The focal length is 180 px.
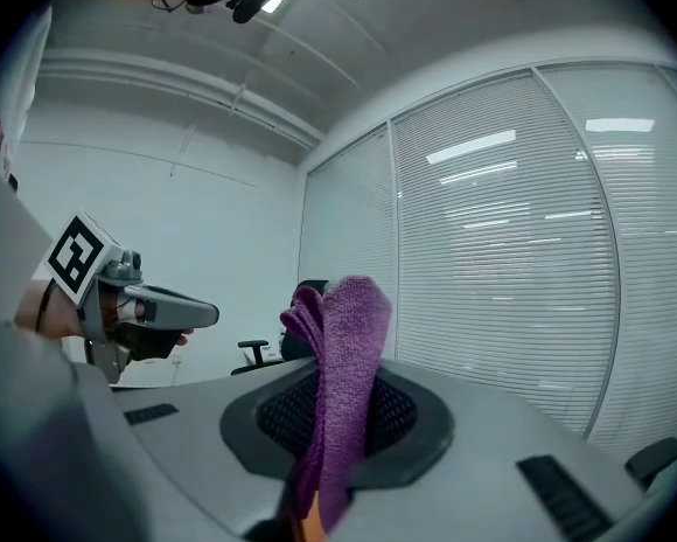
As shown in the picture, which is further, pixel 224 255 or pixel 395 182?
pixel 224 255

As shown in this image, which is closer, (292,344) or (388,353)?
(388,353)

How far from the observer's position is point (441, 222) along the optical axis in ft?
2.765

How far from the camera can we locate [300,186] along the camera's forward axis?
203.1cm

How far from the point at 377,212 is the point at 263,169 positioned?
1533mm

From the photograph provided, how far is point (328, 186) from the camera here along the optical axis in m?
1.644

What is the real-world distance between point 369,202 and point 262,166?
57.43 inches

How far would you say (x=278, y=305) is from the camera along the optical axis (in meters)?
1.907

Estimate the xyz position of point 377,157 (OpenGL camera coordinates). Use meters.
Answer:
(0.299, 0.895, -1.224)

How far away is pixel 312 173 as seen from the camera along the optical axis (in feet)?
6.294

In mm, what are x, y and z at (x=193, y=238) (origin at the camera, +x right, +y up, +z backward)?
(-1359, 300, -1382)

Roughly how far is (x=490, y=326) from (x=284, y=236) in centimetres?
198.9

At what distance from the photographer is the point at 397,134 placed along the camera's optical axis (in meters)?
1.092

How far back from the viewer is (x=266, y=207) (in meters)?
1.848

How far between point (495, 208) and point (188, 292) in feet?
7.529

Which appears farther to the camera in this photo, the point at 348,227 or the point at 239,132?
the point at 239,132

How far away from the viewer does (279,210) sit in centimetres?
194.7
